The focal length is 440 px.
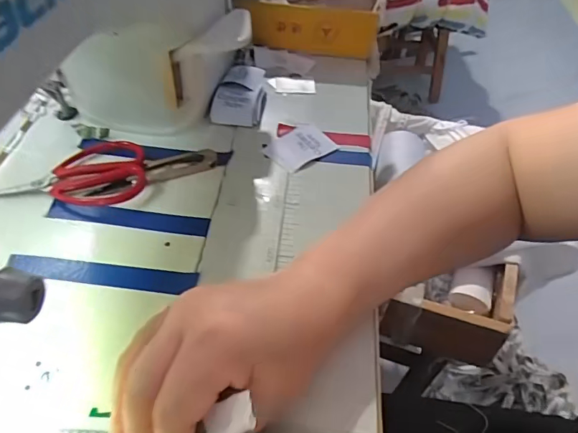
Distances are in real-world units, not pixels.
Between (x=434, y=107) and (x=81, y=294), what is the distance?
1.749 meters

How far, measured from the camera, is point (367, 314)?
0.257m

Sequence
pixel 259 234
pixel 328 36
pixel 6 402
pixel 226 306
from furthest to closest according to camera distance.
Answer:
1. pixel 328 36
2. pixel 259 234
3. pixel 6 402
4. pixel 226 306

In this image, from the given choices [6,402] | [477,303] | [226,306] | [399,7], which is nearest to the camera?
[226,306]

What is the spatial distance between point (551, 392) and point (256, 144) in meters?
0.995

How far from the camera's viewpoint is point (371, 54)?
1.591ft

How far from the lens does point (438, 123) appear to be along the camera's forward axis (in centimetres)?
75.4

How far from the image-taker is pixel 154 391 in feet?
0.649

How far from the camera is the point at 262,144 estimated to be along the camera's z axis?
0.383 meters

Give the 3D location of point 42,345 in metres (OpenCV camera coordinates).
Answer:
(-0.144, 0.075, 0.258)

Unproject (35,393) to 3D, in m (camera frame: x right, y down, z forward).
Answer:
(-0.138, 0.096, 0.241)

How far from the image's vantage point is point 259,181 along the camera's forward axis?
0.354 m

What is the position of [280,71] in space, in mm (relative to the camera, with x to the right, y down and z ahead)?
(-9, -152, 462)

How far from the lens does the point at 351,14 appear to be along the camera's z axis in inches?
17.54

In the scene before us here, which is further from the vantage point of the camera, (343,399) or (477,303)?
(477,303)

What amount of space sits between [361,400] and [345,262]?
0.077 meters

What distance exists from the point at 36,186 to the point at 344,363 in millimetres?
260

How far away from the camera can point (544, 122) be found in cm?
30.8

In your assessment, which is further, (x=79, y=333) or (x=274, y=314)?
(x=79, y=333)

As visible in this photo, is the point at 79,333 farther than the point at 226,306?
Yes

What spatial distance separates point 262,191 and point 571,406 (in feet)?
3.316

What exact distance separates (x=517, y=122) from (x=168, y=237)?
0.872 feet

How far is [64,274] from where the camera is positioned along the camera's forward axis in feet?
0.946
